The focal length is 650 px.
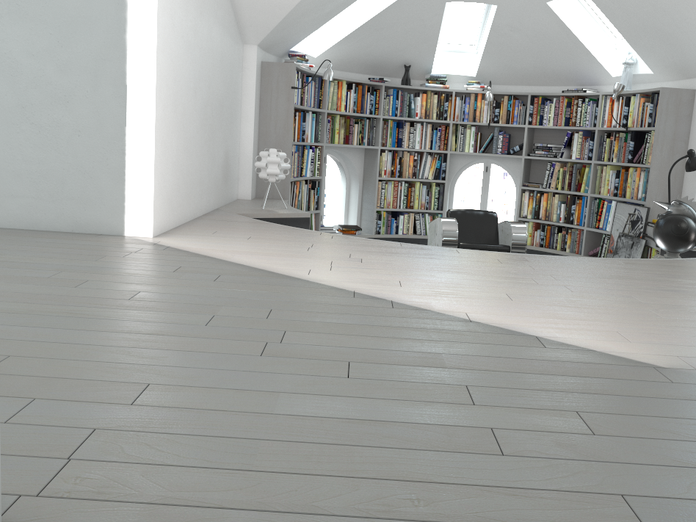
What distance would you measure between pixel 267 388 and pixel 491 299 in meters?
1.41

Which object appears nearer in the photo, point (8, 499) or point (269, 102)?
point (8, 499)

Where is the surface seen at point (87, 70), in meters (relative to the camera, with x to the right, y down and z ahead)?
(-1.48, -1.08, 3.66)

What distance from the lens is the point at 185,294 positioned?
256cm

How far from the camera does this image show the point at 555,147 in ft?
25.9

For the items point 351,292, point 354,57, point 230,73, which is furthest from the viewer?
point 354,57

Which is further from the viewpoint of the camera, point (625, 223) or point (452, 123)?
point (452, 123)

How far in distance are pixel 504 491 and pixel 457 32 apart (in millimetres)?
20948

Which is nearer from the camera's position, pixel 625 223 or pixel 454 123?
pixel 625 223

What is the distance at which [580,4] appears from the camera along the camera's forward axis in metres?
6.98

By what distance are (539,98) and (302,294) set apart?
615 centimetres

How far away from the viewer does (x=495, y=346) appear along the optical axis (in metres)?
2.13

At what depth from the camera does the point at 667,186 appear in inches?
257

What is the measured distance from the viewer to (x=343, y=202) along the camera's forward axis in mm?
18673

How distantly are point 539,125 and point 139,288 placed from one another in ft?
21.0

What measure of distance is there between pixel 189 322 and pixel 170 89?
88.0 inches

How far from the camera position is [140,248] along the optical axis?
3.46 meters

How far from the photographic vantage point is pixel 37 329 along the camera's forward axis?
202cm

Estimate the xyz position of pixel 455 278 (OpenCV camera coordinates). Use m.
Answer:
(0.53, 0.09, 3.18)

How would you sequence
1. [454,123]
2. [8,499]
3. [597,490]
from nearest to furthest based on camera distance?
[8,499]
[597,490]
[454,123]

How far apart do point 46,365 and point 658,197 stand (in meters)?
6.31

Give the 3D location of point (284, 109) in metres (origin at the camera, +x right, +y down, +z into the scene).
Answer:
(-0.64, -1.52, 6.48)

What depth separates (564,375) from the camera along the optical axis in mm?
1894
